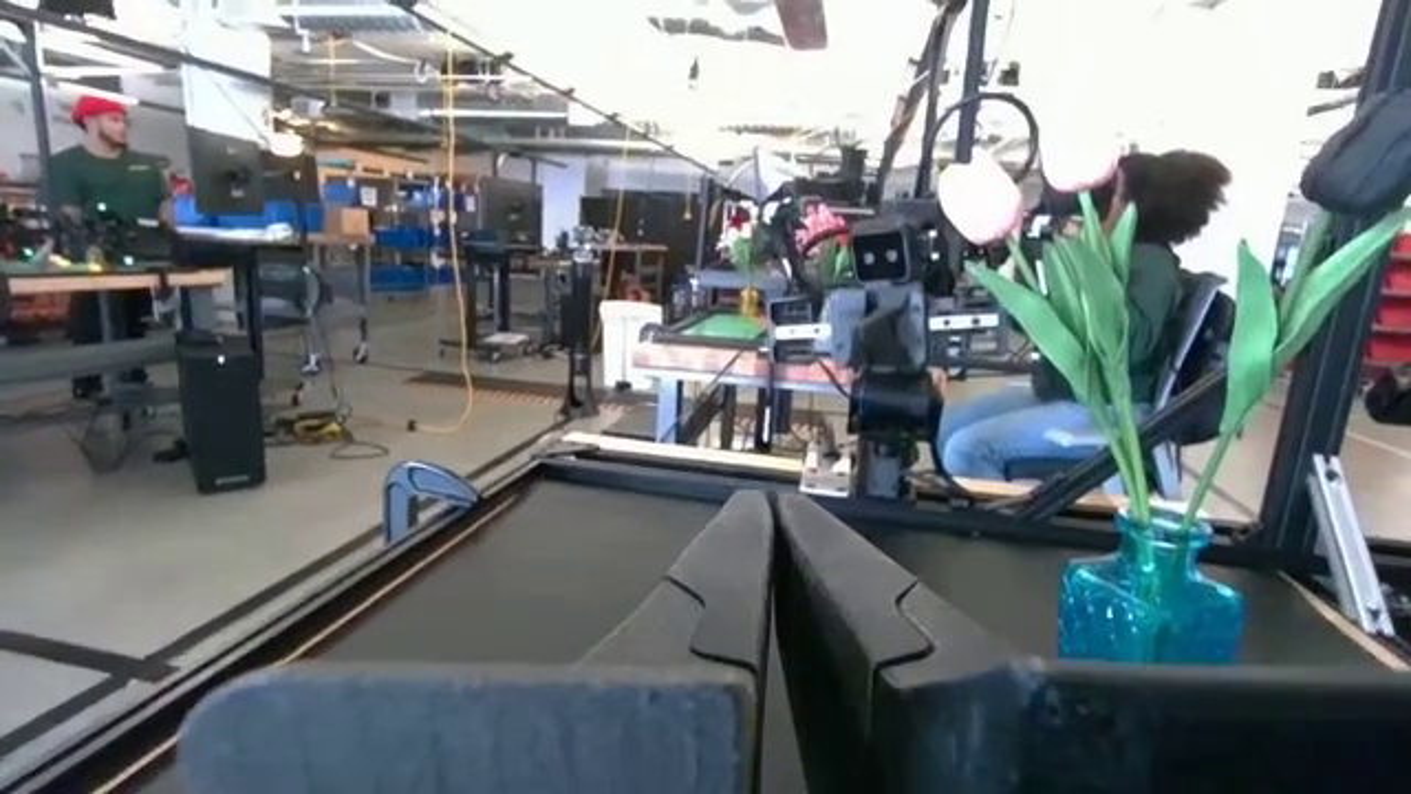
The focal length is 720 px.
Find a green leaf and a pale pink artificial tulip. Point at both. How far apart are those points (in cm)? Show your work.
Green leaf: at (1257, 312), depth ~ 31.0 cm
Pale pink artificial tulip: at (977, 190), depth ~ 37.3 cm
Gap in the image plane ~ 12.3 cm
Depth gap = 37.3 - 31.0 = 6.3 cm
Straight-line distance = sqrt(gap in the image plane**2 + depth gap**2) = sqrt(12.3**2 + 6.3**2) = 13.8 cm
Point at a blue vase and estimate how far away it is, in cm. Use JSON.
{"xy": [1149, 614], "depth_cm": 36.8}
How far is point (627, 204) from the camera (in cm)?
530.7
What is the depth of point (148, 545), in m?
2.519
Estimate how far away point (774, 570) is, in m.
0.086
